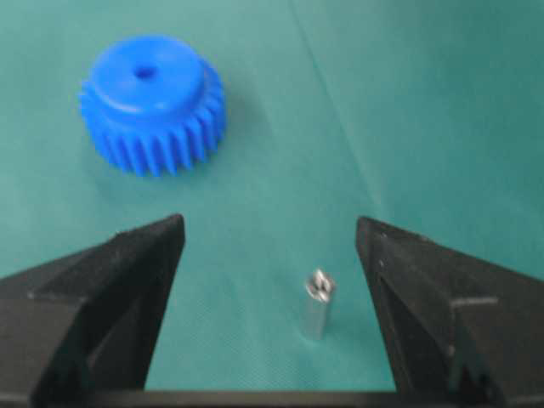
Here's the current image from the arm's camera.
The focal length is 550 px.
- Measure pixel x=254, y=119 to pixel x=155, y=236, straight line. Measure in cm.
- 21.3 cm
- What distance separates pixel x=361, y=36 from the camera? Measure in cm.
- 37.7 cm
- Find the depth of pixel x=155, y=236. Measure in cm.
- 13.2 cm
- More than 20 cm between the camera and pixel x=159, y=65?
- Yes
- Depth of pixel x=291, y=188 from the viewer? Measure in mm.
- 306 mm
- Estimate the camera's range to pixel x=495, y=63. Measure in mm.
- 361 mm
